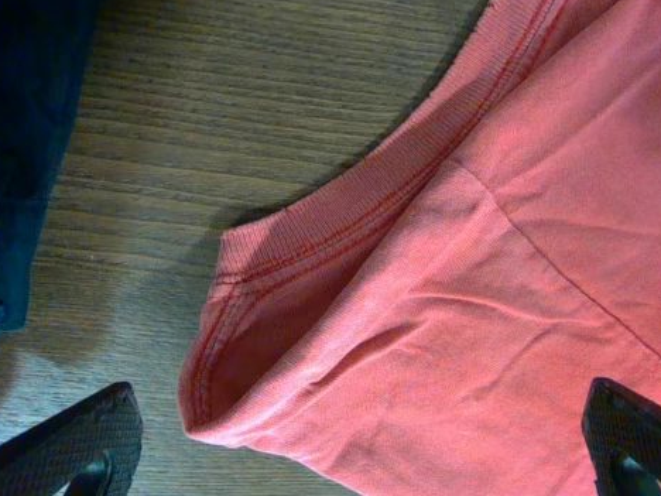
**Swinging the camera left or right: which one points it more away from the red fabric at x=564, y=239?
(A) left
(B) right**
(A) left

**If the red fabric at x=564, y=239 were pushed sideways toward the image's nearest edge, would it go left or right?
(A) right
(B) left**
(A) right

